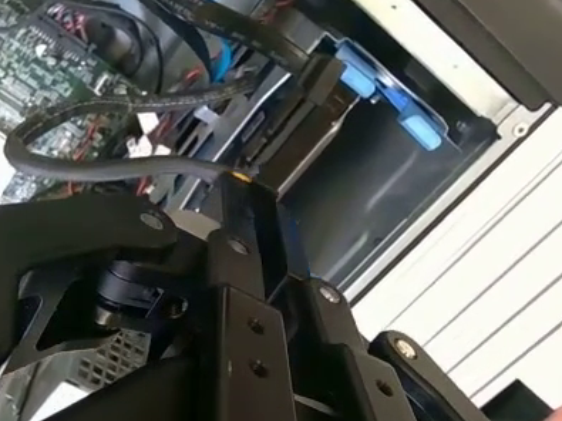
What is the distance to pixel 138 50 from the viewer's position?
1.017ft

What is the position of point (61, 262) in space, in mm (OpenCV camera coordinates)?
(-35, 8, 88)

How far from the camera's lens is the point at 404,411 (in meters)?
0.09

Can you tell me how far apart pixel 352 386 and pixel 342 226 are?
0.523ft

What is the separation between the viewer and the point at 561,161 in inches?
15.45

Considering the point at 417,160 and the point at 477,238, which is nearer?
the point at 417,160

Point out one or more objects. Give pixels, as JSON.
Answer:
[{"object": "disk", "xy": [322, 114]}, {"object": "wire", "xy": [81, 165]}]

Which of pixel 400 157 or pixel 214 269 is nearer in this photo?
pixel 214 269

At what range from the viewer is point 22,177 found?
32.7cm

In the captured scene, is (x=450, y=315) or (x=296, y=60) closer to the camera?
(x=296, y=60)

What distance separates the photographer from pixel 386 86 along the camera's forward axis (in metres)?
0.21

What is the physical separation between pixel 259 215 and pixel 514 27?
9.8 cm

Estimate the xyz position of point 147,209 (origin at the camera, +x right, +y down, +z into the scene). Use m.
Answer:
(-0.027, 0.000, 0.113)

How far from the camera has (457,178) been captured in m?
0.20

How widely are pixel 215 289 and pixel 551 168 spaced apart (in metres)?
0.35

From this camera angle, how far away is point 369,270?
0.710ft

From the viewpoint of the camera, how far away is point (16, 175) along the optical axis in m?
0.33

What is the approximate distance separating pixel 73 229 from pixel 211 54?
150 mm
